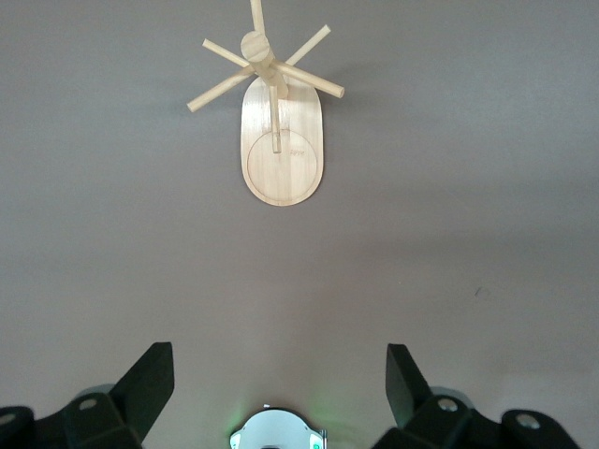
> How far away does the spot at (549, 153) sit from the point where this was shot? Tell me briefly.
Approximately 61.0cm.
> Which object has the greater depth, the spot at (484, 383) or the spot at (530, 23)? Tell me briefly.
Probably the spot at (484, 383).
> Would you say the spot at (420, 101) sits under 40cm away from the camera? Reply YES or NO.
NO
> What distance is the spot at (445, 318) from the camera at? Tell me briefly.
Looks like 68.2cm.
> How far off is the spot at (484, 383) from the spot at (420, 101)? Tell me briefly.
Somewhere around 55.4cm.
> Q: distance between the spot at (549, 153) and the spot at (445, 318)? Tell me briefly.
About 34.0cm apart.
